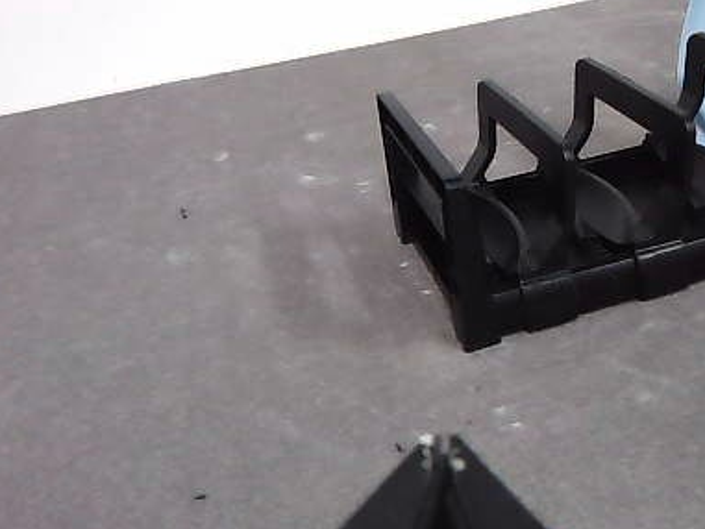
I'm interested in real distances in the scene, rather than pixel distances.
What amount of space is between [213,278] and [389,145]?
11.6cm

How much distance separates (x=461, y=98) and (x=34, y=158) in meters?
0.318

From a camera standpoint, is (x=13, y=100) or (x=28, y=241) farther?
(x=13, y=100)

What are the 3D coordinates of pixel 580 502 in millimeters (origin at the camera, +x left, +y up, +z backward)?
(-76, -80, -273)

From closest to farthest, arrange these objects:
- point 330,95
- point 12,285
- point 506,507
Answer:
point 506,507
point 12,285
point 330,95

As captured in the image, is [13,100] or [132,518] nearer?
[132,518]

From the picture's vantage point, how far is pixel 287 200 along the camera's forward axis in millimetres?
521

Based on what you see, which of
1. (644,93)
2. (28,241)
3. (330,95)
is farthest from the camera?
(330,95)

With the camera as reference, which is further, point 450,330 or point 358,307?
point 358,307

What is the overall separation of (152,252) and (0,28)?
0.358 meters

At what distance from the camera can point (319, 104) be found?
665 mm

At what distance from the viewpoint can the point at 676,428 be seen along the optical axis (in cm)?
29.4

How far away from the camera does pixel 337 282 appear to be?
0.426 m

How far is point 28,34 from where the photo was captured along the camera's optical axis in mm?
744

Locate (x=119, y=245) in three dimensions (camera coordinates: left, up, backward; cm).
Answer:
(13.3, 1.1, -50.2)

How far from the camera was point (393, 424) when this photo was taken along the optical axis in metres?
0.323

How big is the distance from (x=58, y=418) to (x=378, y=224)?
19.6cm

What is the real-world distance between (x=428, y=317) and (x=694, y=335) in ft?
0.384

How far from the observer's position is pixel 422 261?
1.404ft

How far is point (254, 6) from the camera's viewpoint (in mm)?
767

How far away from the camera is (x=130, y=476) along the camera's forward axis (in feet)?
1.063

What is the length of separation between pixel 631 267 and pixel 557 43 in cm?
40.3

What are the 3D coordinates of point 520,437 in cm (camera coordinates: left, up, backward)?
(-6.2, -6.4, -30.4)
